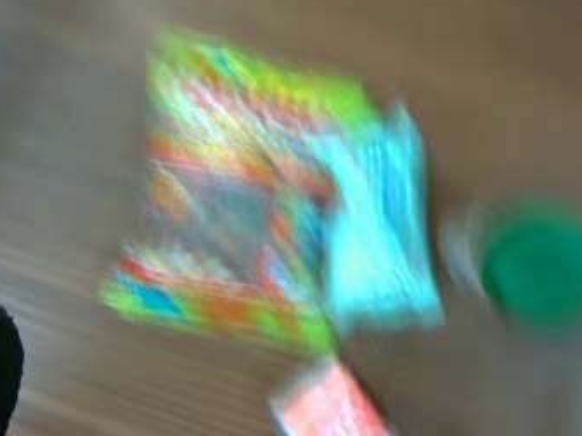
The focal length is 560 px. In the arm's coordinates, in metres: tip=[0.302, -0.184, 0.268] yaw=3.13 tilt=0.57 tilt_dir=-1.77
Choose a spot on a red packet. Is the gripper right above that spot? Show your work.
Red packet: at (329, 412)
Going straight down, the gripper lands at: (259, 231)
Gap right in the image ≈ 0.044 m
Gap up in the image ≈ -0.109 m
Image right, in the arm's axes = (cos(yaw), sin(yaw)) = (cos(3.13), sin(3.13)) = (-1.000, 0.012)
Image up, in the arm's axes = (-sin(yaw), cos(yaw)) = (-0.012, -1.000)
Move = gap right · image right + gap up · image up = 0.044 · (-1.000, 0.012) + (-0.109) · (-0.012, -1.000) = (-0.043, 0.110) m
Goal = tip + move = (0.302, -0.184) + (-0.043, 0.110) = (0.259, -0.074) m
Distance to move = √((-0.043)² + 0.110²) = 0.118 m
Lined up (within 0.02 m)? 0.118 ≥ 0.02, so no
